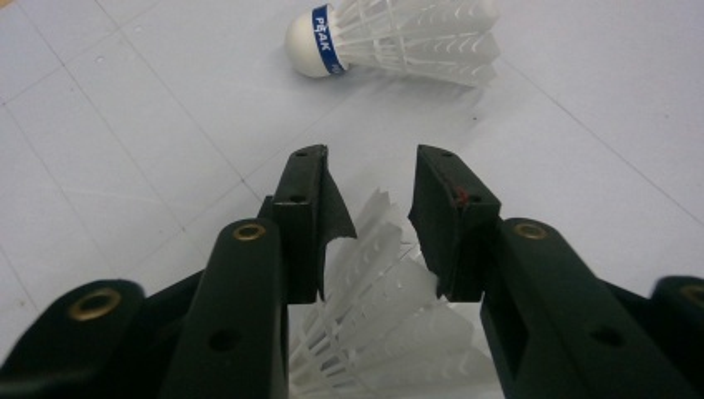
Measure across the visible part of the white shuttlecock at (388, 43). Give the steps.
Actual size ~ 8.1 cm
Opposite edges: (286, 43), (495, 43)
Size in pixels = 495 - 286 = 209 px
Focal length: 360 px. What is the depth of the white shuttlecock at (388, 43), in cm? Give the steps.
Depth = focal length * actual size / size in pixels = 360 * 8.1 / 209 = 14.0 cm
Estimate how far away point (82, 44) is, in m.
0.175
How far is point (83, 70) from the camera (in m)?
0.170
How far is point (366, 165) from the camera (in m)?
0.150
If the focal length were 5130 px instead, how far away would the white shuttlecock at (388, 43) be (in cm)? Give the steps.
Depth = focal length * actual size / size in pixels = 5130 * 8.1 / 209 = 198.8 cm
